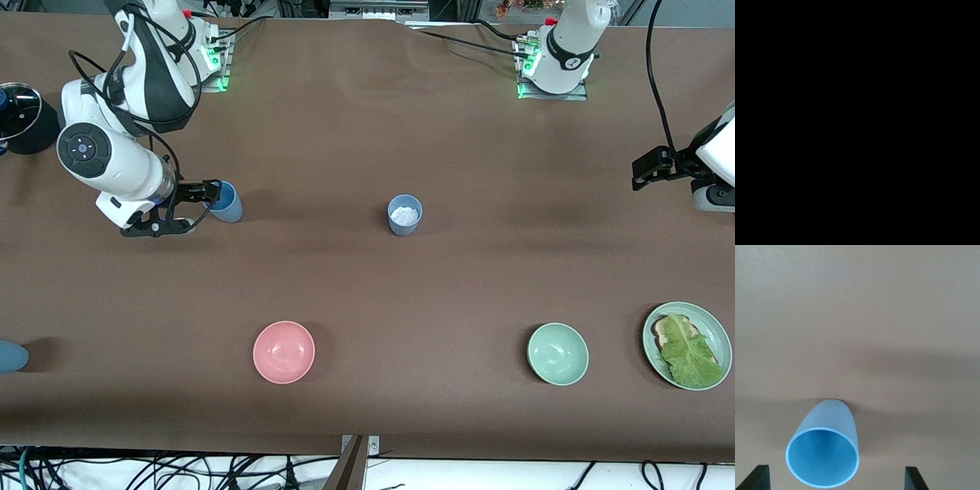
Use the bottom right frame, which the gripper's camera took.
> Is the gripper pointing at the empty blue cup at 823,449 tightly enough, meaning within 3cm?
No
> Distance the end effector must still advance to draw even with the empty blue cup at 823,449? Answer in a sentence.
The gripper's remaining advance to be level with the empty blue cup at 823,449 is 14.2cm.
